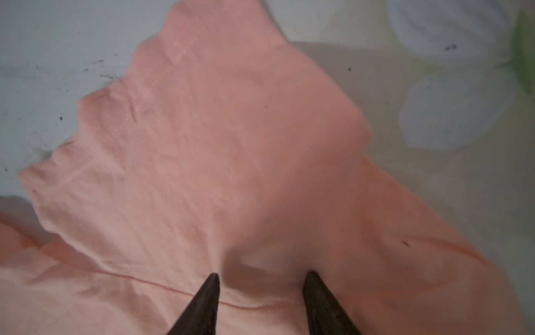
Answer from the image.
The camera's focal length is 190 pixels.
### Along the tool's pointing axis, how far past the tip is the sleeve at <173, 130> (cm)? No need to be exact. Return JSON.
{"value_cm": 5}

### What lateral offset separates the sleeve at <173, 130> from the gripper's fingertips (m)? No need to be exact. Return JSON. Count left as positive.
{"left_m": 0.05}

